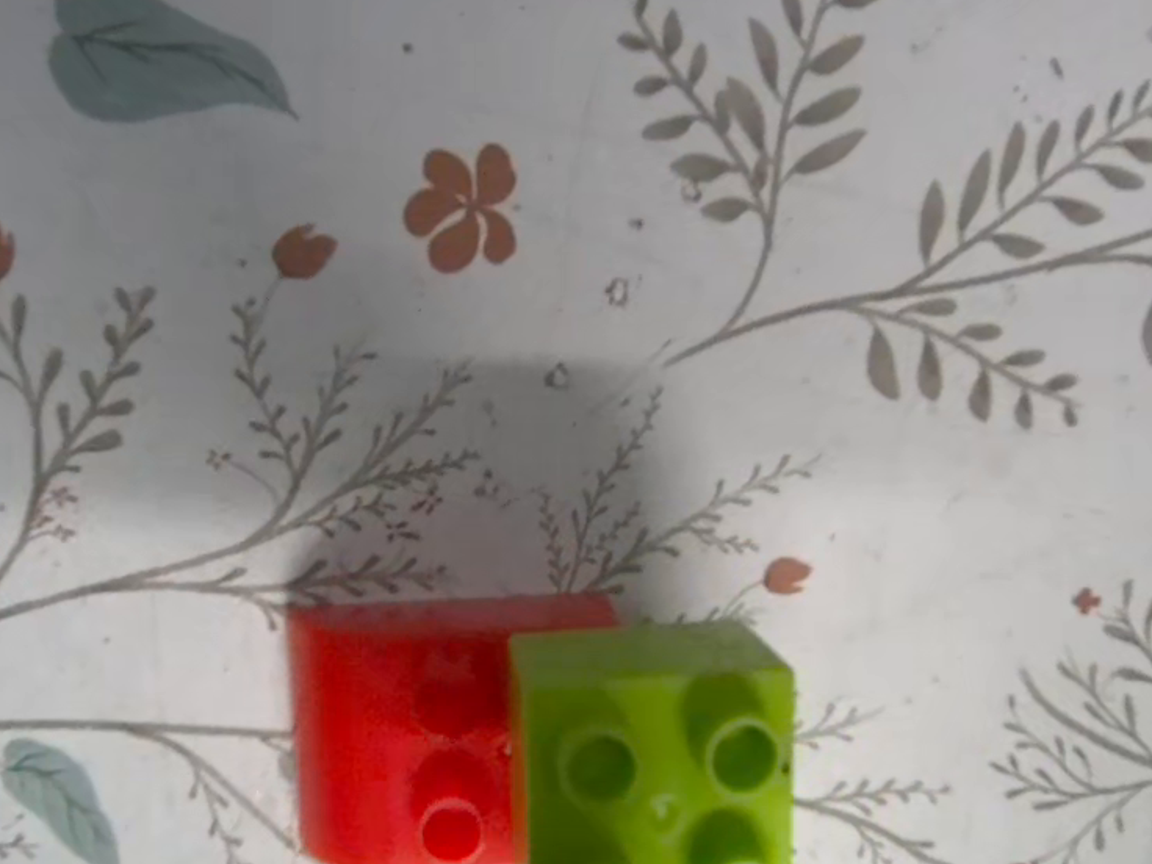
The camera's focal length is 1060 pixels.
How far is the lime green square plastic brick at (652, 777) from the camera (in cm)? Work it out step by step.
Physical size ≈ 3.1 cm
Opposite edges: (520, 777), (791, 777)
Size in the image = 791 − 520 = 271 px
Distance = focal length × physical size ÷ size in the image = 1060 × 3.1 ÷ 271 = 12.1 cm
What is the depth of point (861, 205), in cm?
15.4
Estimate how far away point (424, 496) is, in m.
0.15
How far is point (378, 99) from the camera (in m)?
0.15
